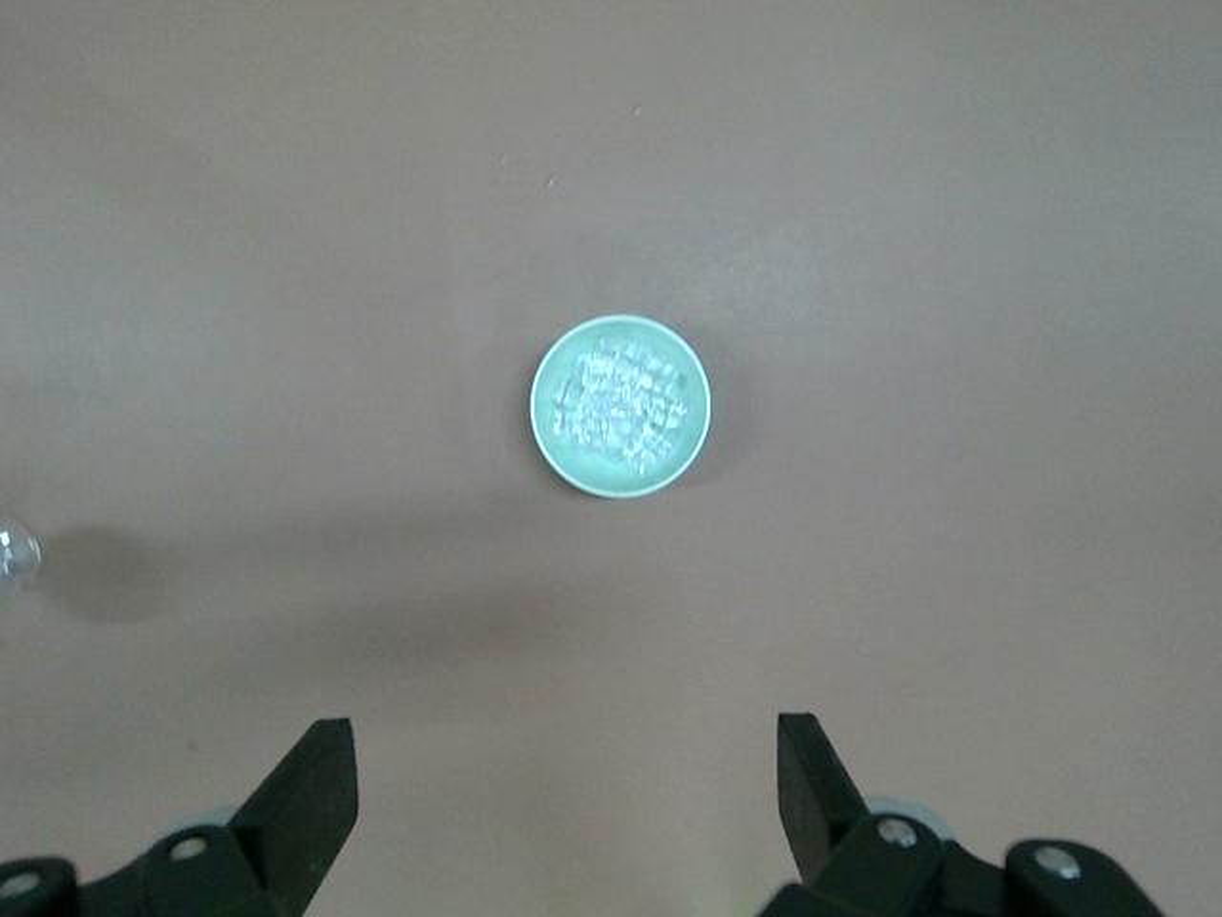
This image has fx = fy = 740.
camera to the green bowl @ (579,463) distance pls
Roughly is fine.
Estimated at 23 inches.
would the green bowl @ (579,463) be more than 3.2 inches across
yes
